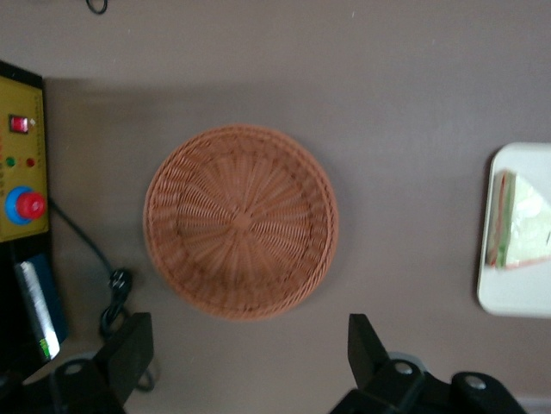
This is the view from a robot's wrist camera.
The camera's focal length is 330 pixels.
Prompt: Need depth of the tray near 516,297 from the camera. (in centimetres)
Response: approximately 53.1 centimetres

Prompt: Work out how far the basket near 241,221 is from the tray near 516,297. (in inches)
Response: approximately 18.0 inches

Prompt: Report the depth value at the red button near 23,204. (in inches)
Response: approximately 19.4 inches

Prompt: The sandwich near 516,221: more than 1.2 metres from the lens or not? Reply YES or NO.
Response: NO

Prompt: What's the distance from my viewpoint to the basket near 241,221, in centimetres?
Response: approximately 53.7 centimetres

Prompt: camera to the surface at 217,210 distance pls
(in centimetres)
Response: approximately 53.8 centimetres

